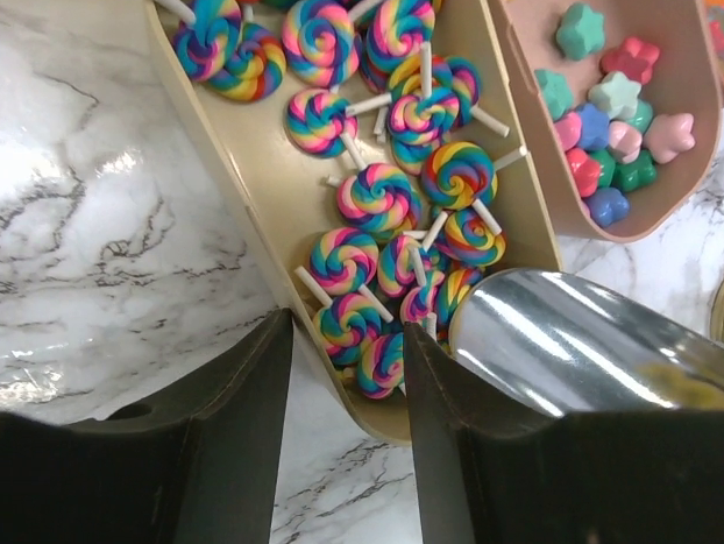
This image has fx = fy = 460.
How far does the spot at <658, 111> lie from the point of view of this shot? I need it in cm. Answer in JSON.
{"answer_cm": 22.5}
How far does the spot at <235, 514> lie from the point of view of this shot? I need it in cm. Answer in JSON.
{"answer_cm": 7.7}
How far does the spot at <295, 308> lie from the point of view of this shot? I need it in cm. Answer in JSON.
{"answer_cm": 14.0}
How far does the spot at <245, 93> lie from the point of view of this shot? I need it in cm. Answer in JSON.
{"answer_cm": 15.1}
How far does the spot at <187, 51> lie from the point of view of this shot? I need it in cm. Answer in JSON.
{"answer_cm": 13.1}
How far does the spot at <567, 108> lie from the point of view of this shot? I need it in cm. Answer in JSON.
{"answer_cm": 20.4}
